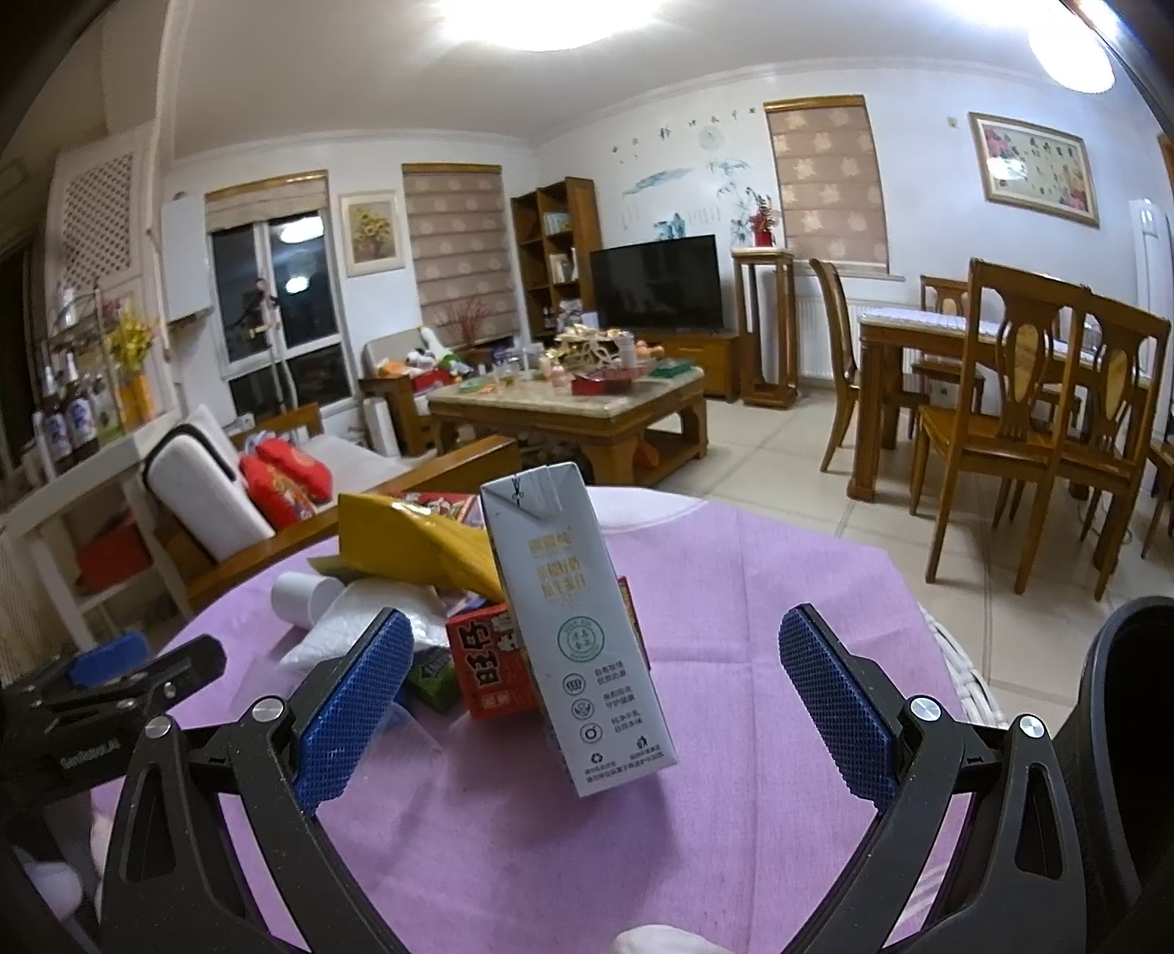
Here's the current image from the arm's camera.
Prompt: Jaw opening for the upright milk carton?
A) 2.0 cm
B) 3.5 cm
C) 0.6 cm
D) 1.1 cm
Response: B

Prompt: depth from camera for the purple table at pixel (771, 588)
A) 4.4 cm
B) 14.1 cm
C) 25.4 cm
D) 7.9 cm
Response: C

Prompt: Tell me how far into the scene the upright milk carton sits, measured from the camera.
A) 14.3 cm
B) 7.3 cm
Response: A

